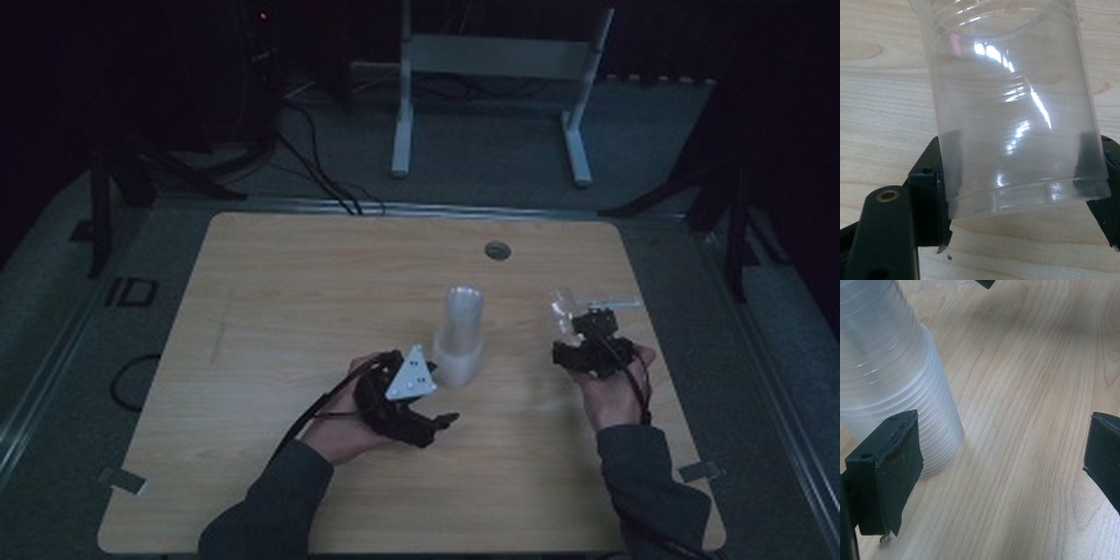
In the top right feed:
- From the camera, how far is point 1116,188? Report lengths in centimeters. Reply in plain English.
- The range from the camera to point 1116,188 is 7.3 cm.
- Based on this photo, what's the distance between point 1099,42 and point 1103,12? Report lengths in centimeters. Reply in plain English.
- A string stretched from point 1099,42 to point 1103,12 would measure 3.2 cm.
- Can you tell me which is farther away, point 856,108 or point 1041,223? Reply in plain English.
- Comparing how far point 856,108 and point 1041,223 are from the camera, the farther is point 856,108.
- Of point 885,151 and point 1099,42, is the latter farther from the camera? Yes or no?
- yes
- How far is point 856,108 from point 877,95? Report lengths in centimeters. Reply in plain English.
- The estimated distance from point 877,95 to point 856,108 is 1.6 cm.
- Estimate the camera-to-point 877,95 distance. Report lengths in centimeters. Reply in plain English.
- The estimated depth of point 877,95 from the camera is 17.6 cm.
